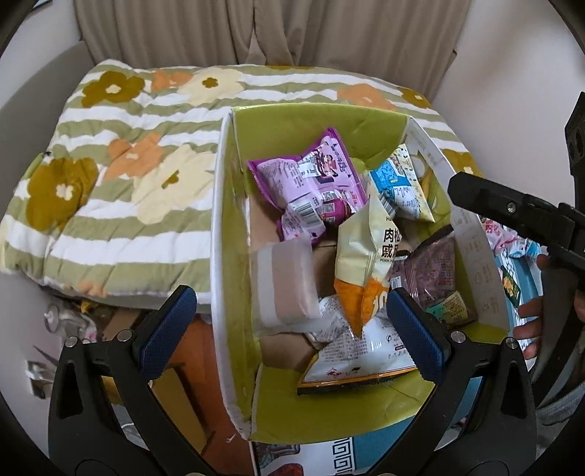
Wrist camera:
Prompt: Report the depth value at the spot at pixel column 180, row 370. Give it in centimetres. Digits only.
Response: 70.7

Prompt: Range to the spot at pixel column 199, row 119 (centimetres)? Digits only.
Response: 66.6

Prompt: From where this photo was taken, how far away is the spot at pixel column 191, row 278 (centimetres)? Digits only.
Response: 41.7

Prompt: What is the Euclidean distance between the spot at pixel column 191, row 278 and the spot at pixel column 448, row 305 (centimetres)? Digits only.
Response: 43.4

